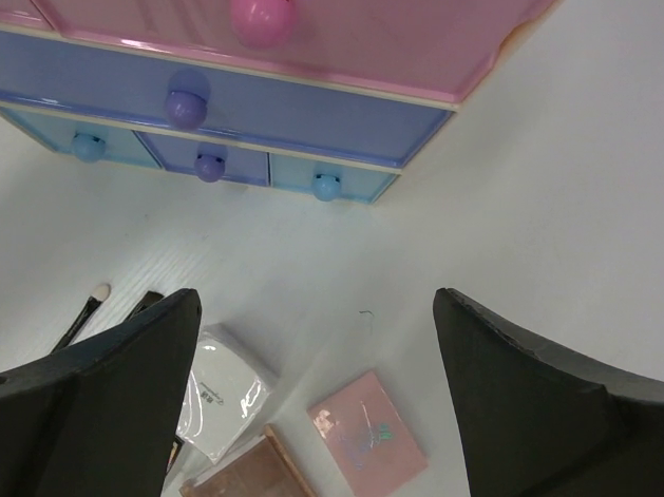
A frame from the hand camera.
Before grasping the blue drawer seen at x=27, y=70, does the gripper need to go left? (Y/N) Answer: Y.
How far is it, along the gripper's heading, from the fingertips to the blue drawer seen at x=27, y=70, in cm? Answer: 10.4cm.
